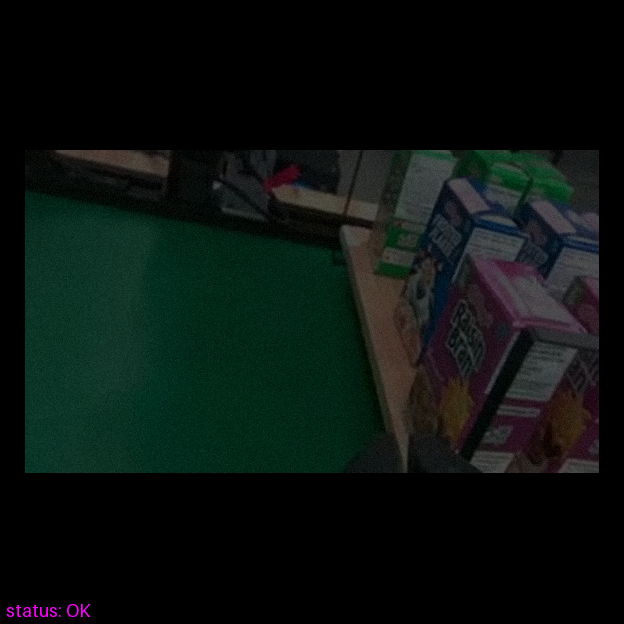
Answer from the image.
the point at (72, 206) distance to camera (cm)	62.0
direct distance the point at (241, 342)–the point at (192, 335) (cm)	3.9
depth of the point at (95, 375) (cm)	41.4
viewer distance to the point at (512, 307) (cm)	27.3
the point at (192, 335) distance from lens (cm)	47.8
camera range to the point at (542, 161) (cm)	54.7
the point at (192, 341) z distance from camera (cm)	47.1
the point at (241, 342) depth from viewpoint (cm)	48.4
